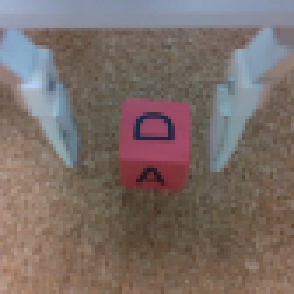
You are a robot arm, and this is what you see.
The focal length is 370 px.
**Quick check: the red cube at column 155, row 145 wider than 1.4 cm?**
yep

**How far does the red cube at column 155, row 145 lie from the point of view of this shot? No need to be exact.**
7 in

